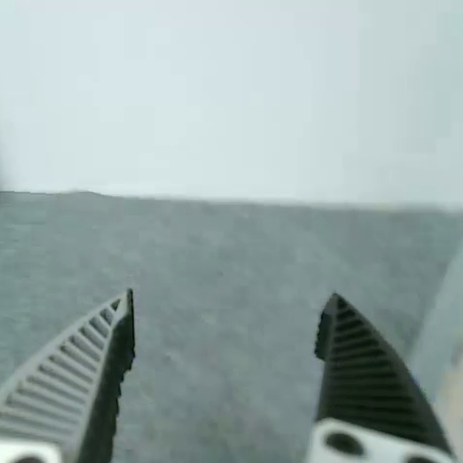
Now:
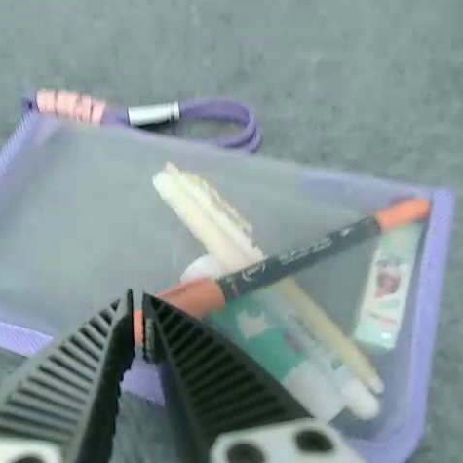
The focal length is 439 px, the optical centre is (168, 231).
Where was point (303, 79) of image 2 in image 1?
[280, 310]
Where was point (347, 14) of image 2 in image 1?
[313, 264]
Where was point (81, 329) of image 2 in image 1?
on the gripper
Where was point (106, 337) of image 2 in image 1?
on the gripper
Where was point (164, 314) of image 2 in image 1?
on the gripper
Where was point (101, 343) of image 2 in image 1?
on the gripper
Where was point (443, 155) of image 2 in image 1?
hidden
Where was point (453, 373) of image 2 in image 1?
out of view
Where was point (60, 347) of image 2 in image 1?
on the gripper
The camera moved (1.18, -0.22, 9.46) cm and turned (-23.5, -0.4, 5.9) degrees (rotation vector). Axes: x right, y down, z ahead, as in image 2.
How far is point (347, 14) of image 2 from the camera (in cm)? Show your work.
Same point in image 1: (313, 264)
Lens distortion: small
With the camera's turn undone = (313, 264) rotated by (23.5, 0.4, -5.9) degrees = (319, 61)
Disparity in y = 61 − 14 = 47 px
Pixels from centre = 61 − 231 = -170 px
Depth = (focal length × move down − pixels from centre × move ahead) ÷ disparity = (439 × (-0.22) − (-170) × 9.46) ÷ 47 = (-96.58 − (-1608.2)) ÷ 47 = 1511.62 ÷ 47 = 32.2 cm
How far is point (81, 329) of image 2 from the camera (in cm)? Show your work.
Same point in image 1: it moves with the camera, so can't triangulate
Depth by eye ≈ 11.2 cm
